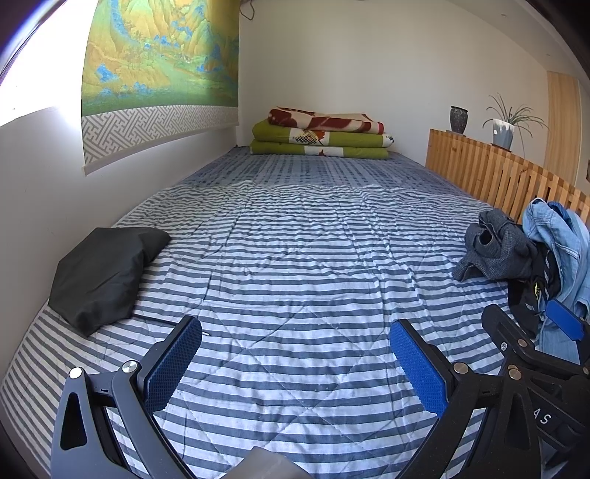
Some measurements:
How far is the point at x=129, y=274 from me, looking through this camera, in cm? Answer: 32.7 centimeters.
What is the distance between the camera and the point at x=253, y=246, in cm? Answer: 46.1 centimeters.
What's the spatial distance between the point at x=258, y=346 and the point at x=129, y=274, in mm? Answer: 270 millimeters.
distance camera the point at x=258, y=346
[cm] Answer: 27.0 centimeters.
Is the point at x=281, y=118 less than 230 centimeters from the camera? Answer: Yes.
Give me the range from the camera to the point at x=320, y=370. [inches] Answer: 9.5 inches.
